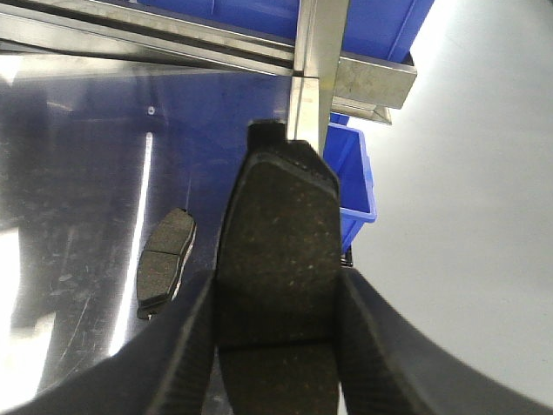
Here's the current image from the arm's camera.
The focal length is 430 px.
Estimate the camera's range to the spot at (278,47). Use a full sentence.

The estimated depth of the spot at (278,47) from the camera is 0.642 meters.

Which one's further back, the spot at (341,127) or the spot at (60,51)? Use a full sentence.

Depth comparison of the spot at (341,127) and the spot at (60,51): the farther is the spot at (341,127).

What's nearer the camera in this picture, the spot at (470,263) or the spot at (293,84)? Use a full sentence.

Weighing the spot at (470,263) against the spot at (293,84) for camera distance, the nearer is the spot at (293,84).

